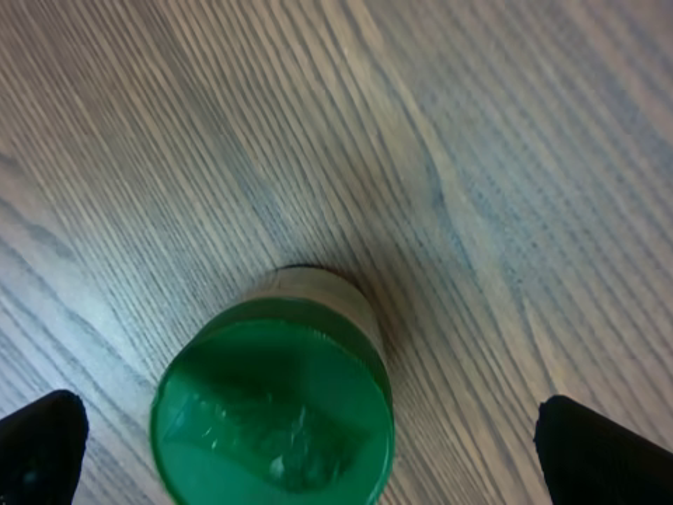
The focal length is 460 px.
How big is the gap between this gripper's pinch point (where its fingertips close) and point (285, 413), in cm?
2.2

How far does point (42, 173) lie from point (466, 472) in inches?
9.18

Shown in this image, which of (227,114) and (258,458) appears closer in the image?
(258,458)

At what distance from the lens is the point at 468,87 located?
0.19 metres

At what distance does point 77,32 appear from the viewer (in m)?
0.19

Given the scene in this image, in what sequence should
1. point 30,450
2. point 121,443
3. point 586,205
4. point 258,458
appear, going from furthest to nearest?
1. point 121,443
2. point 586,205
3. point 258,458
4. point 30,450

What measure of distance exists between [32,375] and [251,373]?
0.16 metres

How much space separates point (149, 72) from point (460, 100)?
132mm

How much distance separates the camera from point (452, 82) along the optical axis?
18.6 centimetres

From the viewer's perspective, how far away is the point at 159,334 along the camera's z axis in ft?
0.67

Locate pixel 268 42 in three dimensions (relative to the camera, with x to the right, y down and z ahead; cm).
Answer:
(-2.8, -8.7, 18.7)

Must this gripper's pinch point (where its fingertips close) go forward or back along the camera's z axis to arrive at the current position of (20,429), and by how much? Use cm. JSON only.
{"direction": "back", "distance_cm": 2.1}

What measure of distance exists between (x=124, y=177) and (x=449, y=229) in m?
0.14

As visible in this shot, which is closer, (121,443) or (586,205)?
(586,205)

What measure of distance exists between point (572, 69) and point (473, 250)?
0.08m

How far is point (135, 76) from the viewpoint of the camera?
191 millimetres

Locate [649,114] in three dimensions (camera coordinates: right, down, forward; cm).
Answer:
(12.6, -5.5, 18.5)

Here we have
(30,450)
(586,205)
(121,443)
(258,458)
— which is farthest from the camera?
(121,443)

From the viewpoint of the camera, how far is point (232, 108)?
0.19 meters

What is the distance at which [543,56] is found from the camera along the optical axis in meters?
0.18

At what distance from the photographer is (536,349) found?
198 mm

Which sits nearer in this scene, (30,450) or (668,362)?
(30,450)

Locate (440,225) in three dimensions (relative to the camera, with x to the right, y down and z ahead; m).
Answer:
(0.044, -0.012, 0.193)

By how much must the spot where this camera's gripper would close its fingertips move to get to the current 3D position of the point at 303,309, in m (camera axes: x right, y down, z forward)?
(-0.006, -0.019, 0.031)

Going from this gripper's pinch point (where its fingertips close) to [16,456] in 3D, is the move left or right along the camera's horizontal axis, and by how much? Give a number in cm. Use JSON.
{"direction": "left", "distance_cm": 4.9}

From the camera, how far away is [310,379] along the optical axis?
0.11 metres

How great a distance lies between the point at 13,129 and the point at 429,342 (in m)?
0.21
